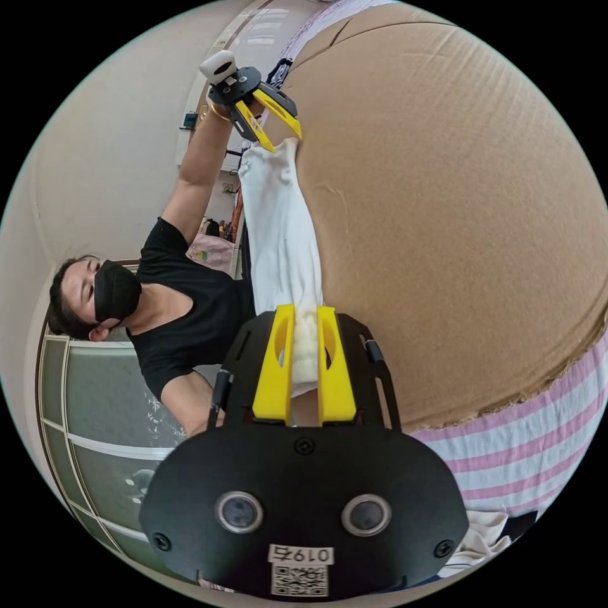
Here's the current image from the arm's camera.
**Question:** In this picture, how far from the camera is point column 175, row 387 (centimeters)? Number only.
**Answer:** 36.4

**Question:** I'm trying to tell which is farther from the camera, point column 335, row 263 or point column 391, row 334.
**Answer:** point column 335, row 263

**Question:** Say the depth of point column 373, row 248. Answer in centimeters. Number only.
**Answer:** 16.7

**Question:** How far off is point column 391, row 272 from whoever took this picture (centimeters)? Number only.
**Answer:** 15.1

